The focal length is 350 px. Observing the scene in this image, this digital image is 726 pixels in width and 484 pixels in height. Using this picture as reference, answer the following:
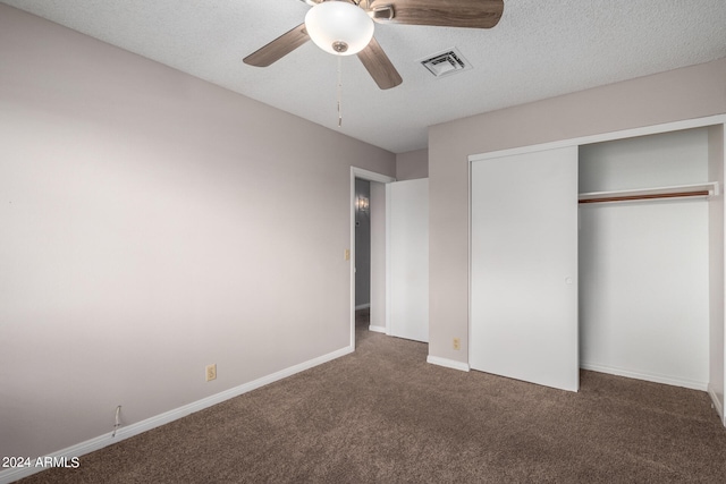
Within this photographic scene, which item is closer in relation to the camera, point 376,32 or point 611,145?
point 376,32

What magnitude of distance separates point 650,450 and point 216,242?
3219mm

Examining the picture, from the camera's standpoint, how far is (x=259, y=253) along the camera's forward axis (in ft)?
10.0

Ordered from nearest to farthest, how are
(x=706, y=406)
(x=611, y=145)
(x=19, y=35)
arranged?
1. (x=19, y=35)
2. (x=706, y=406)
3. (x=611, y=145)

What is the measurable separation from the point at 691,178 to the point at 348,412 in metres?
3.43

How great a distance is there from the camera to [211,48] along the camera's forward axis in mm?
2234

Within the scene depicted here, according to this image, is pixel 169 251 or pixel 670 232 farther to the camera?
pixel 670 232

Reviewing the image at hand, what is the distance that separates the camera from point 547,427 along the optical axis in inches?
92.1

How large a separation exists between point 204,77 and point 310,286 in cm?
204

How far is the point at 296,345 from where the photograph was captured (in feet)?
11.1

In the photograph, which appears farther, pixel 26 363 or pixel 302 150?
pixel 302 150

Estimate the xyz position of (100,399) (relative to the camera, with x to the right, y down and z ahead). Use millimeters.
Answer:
(-1617, 971, 2129)

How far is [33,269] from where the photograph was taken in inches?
75.3

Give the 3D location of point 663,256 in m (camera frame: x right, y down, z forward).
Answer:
(2.65, 0.13, 3.06)

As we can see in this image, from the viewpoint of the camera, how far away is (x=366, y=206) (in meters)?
6.47

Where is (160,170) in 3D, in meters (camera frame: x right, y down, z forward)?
(-1.42, -0.50, 2.42)

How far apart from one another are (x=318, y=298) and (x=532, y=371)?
213 centimetres

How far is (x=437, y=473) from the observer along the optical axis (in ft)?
6.22

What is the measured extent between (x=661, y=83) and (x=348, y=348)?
3.64 m

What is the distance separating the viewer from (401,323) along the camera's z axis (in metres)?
4.57

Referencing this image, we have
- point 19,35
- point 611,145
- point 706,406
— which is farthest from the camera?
point 611,145

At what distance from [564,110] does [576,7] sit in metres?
1.23

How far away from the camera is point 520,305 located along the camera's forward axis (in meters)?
3.16
